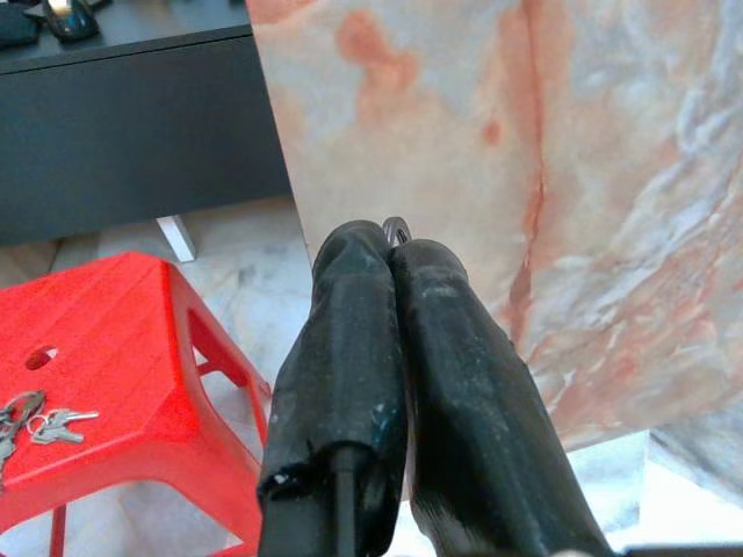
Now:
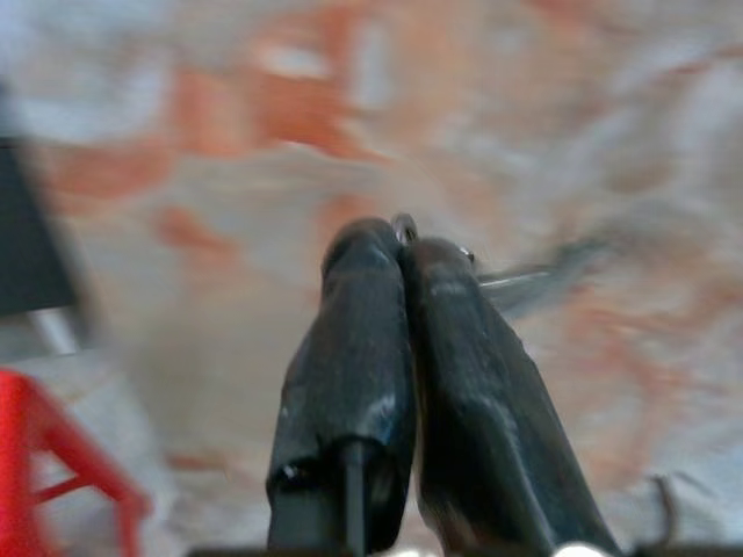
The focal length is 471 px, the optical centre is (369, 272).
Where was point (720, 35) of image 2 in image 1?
out of view
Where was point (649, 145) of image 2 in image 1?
out of view
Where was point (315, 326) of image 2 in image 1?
on the gripper
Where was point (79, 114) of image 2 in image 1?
out of view
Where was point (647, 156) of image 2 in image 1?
out of view
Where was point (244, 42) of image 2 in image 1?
out of view
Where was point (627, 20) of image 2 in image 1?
out of view
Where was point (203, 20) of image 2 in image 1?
out of view
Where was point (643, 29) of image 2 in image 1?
out of view
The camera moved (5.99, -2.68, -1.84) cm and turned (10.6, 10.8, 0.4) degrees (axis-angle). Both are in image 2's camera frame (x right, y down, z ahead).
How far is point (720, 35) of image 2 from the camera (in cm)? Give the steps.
Match in image 1: out of view, so can't triangulate
Estimated depth ≈ 28.7 cm
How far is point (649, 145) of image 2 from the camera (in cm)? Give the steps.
Match in image 1: out of view, so can't triangulate
Estimated depth ≈ 31.3 cm
